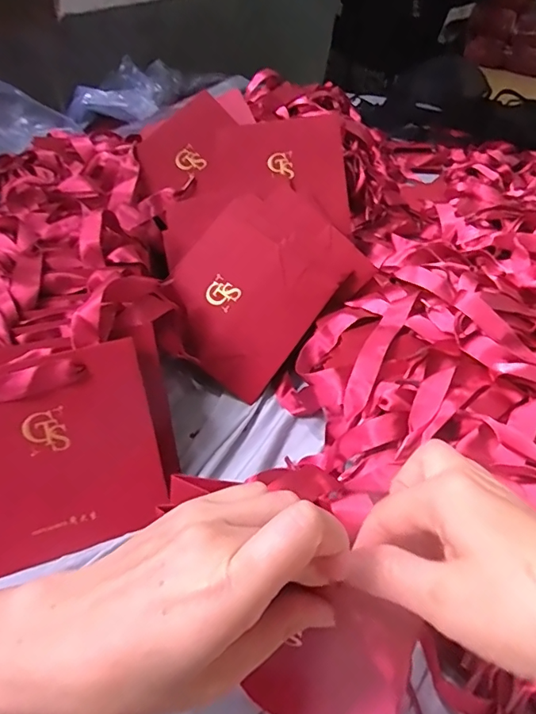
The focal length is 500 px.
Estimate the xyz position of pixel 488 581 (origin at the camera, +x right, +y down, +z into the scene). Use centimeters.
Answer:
(7.4, 7.5, 17.0)

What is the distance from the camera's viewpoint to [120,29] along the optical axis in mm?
985

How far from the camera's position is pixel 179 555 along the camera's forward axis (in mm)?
194

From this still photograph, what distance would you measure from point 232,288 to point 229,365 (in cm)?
7.8

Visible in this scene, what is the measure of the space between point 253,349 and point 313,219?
15.9 centimetres

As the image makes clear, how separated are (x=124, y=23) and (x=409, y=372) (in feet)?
3.253

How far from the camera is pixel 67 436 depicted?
0.365 metres

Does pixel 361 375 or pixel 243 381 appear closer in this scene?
pixel 361 375

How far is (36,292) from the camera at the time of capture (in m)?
0.414

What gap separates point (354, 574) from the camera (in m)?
0.218

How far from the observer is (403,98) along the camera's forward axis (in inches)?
39.56

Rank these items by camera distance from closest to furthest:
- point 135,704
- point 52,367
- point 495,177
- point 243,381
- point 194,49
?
point 135,704 < point 52,367 < point 243,381 < point 495,177 < point 194,49

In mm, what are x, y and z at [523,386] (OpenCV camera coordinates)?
(197, 22, 377)

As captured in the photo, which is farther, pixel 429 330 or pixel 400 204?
pixel 400 204

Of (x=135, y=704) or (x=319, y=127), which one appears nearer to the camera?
(x=135, y=704)

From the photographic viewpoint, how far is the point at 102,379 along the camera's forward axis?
1.202 ft

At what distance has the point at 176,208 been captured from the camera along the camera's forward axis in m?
0.552

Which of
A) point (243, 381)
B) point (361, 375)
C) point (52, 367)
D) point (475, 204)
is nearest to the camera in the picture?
point (52, 367)

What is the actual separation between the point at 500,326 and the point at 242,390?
230 mm

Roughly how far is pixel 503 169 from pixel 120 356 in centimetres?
66.2

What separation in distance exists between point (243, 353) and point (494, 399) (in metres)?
0.219

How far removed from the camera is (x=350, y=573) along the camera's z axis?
21.8 cm

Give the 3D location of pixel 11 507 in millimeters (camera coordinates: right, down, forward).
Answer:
(-177, 103, 364)
